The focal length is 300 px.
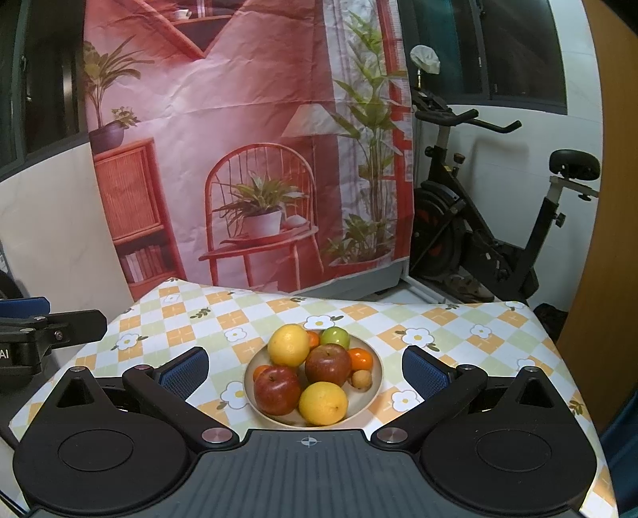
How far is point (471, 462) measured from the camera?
1.71 inches

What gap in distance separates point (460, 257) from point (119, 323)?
1341mm

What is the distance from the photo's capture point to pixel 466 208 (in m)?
1.140

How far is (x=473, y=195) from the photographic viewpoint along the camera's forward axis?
52.79 inches

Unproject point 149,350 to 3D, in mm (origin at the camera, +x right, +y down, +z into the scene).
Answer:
(-298, 137, 500)

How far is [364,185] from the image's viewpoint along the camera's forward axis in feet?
3.813

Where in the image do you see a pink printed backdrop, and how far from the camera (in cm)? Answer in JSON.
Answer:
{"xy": [247, 139], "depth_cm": 89.6}

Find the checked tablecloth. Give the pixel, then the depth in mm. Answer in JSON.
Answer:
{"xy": [458, 318], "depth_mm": 509}

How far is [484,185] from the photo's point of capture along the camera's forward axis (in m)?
1.254

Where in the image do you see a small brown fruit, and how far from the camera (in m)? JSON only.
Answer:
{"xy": [362, 379], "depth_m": 0.382}

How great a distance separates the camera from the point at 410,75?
4.562 ft

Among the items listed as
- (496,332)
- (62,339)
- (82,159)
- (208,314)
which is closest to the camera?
(62,339)

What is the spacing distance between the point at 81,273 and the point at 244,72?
1.062 meters

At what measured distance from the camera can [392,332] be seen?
0.501m

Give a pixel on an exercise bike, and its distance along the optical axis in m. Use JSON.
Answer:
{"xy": [503, 258], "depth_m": 0.960}

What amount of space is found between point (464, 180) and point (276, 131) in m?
1.043

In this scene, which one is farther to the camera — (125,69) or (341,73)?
(341,73)

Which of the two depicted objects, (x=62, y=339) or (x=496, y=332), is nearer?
(x=62, y=339)

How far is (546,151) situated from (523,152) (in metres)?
0.123

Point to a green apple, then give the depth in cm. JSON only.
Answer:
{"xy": [336, 337], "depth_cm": 43.9}

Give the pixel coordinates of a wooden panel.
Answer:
(598, 238)

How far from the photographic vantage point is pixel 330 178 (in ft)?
3.564

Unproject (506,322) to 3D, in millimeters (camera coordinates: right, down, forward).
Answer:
(382, 82, 471)
